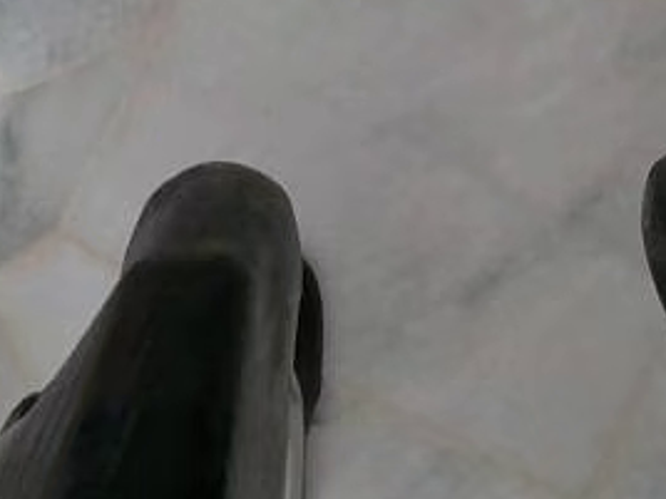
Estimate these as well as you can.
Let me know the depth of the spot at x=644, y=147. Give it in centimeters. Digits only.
62.6

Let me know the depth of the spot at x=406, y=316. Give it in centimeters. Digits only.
63.3

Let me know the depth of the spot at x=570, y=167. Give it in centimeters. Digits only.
62.8

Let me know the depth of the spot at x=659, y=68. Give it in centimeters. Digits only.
62.5

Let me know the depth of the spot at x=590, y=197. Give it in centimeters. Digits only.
62.8

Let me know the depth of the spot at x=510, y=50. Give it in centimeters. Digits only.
62.6

